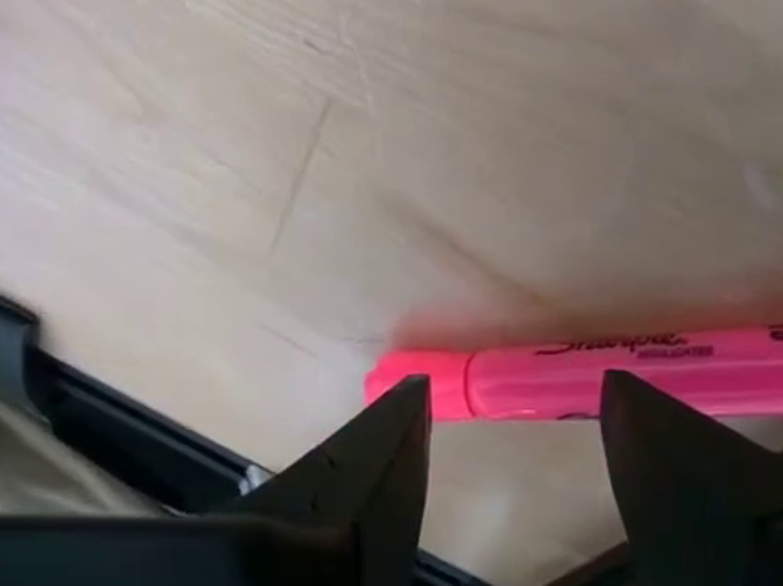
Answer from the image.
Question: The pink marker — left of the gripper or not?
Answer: No.

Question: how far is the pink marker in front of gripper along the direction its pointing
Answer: 0.010 m.

